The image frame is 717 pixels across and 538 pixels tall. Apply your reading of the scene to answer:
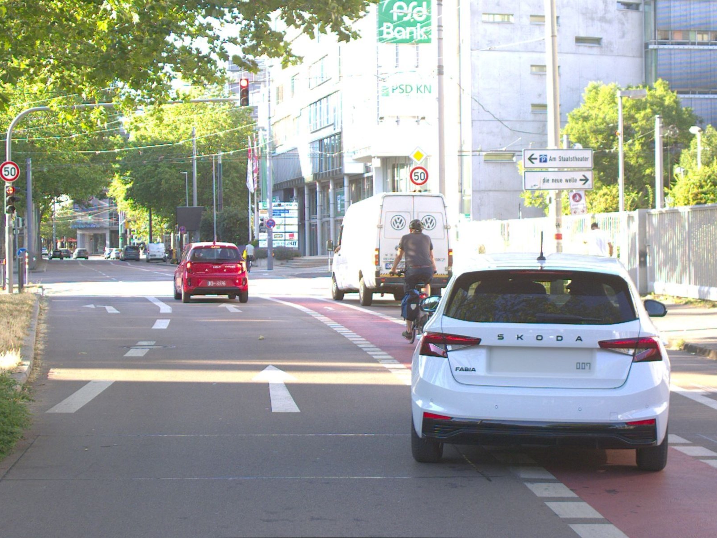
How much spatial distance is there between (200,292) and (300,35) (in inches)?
674

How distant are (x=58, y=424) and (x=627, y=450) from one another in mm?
5085

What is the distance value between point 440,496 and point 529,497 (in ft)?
1.75

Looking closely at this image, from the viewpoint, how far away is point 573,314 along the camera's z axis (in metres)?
9.52

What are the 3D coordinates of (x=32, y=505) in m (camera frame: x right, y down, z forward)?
(-1.87, 1.35, 8.80)

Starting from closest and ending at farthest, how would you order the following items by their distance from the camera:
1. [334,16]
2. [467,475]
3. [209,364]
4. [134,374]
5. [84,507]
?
[84,507] < [467,475] < [134,374] < [209,364] < [334,16]

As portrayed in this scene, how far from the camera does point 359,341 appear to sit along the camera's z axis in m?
22.5

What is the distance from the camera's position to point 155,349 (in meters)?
20.6

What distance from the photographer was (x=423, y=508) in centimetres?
884

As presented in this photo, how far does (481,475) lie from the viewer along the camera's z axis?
33.0 feet

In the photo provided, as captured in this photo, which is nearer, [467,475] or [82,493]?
[82,493]

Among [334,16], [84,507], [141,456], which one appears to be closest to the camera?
[84,507]

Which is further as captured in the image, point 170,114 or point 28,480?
point 170,114

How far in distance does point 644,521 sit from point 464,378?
1613 millimetres

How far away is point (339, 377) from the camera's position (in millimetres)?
16820

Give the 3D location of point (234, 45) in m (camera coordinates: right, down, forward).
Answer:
(-1.60, -2.86, 19.78)

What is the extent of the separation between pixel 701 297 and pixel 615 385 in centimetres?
2280

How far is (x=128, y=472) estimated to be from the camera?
996 centimetres

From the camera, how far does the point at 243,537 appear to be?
788 centimetres

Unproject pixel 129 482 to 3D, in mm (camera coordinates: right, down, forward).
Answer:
(-1433, 1329, 9603)

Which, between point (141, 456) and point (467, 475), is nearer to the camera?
point (467, 475)

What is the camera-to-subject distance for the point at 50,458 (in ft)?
34.5

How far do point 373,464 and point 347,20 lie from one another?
37.2ft
